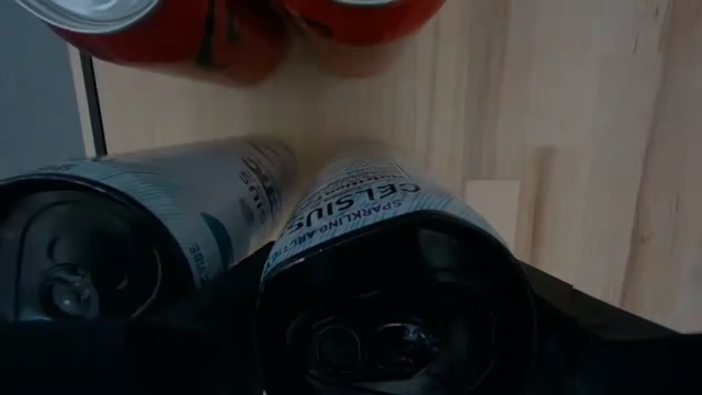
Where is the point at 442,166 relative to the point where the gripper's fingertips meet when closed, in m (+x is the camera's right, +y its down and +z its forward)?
(0.058, -0.046, 0.162)

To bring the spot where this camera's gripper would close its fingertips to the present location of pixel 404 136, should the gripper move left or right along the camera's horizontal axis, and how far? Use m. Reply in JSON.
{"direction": "right", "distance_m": 0.028}

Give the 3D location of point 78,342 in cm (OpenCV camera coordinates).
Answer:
(-2.7, 1.4, 3.4)

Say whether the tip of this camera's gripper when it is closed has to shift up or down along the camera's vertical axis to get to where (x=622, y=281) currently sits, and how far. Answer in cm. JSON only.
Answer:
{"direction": "down", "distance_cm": 4.7}

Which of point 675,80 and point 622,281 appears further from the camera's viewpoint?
point 622,281

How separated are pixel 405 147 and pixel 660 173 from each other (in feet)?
0.652

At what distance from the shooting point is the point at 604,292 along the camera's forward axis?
0.293 metres

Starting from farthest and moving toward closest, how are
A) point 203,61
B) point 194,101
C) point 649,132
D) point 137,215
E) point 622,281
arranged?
1. point 622,281
2. point 649,132
3. point 194,101
4. point 203,61
5. point 137,215

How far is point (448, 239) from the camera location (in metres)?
0.072

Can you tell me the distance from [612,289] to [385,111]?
0.239 metres

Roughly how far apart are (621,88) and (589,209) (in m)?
0.092

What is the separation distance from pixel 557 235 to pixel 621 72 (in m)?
0.127

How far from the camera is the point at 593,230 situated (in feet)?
0.923

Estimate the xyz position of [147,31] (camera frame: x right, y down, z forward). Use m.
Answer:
(-0.060, -0.049, 0.102)

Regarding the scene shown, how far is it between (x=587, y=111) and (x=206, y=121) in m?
0.276

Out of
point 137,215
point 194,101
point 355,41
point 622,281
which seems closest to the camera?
point 137,215

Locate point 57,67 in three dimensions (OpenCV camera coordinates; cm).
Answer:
(-21.3, -9.6, 25.3)

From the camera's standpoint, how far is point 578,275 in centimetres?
29.0

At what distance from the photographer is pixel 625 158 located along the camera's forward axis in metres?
0.269

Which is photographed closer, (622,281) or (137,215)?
(137,215)

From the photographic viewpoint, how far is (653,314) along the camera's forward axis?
0.297 meters

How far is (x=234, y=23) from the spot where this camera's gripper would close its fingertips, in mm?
103

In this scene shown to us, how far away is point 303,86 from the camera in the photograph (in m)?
0.252

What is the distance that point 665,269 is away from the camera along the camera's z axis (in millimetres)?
288

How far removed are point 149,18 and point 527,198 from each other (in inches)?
10.50

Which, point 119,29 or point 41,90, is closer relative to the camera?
point 119,29

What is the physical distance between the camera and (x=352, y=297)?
73mm
